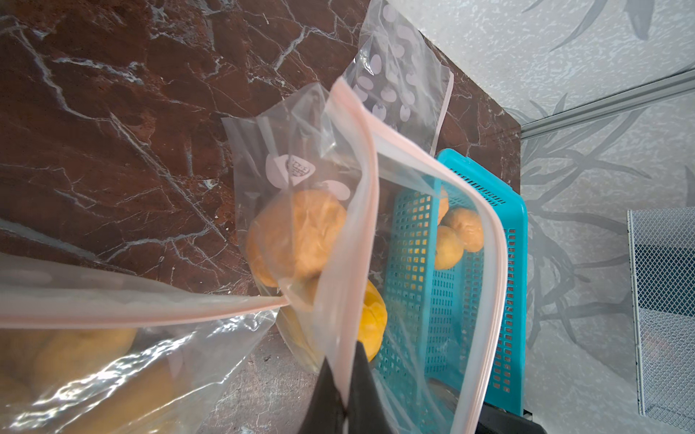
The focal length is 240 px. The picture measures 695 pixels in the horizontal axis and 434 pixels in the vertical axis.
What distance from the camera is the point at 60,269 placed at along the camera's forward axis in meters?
0.188

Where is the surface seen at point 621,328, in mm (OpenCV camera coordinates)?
(596, 228, 536)

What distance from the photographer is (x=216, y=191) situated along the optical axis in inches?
9.94

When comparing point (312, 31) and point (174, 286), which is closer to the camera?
point (174, 286)

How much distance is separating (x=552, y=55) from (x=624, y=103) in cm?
23.4

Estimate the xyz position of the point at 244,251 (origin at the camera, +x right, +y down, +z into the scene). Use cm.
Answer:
(-11.3, 3.5, 26.6)

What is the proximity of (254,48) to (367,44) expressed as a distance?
0.176 m

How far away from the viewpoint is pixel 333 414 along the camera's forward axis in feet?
0.204

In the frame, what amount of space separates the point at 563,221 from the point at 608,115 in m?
0.264

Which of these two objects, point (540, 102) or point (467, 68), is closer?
point (467, 68)

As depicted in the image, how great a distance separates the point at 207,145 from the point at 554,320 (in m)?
0.835

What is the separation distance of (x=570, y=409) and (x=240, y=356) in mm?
767

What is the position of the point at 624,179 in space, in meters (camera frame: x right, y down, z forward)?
(0.646, -0.081, 0.572)

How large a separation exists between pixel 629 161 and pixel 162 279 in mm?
913

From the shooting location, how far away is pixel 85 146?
0.657 ft

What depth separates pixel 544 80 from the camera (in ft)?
1.905

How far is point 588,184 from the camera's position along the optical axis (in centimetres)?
62.2

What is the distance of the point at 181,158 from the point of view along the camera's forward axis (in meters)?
0.237

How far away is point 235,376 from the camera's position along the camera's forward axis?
25.3 cm

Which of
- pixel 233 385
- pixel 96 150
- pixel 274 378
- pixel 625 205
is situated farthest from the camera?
pixel 625 205

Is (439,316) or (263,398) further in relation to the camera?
(439,316)

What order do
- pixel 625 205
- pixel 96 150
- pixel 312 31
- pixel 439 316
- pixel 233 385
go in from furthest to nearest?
pixel 625 205 → pixel 439 316 → pixel 312 31 → pixel 233 385 → pixel 96 150

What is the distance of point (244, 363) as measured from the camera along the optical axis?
25.8 centimetres
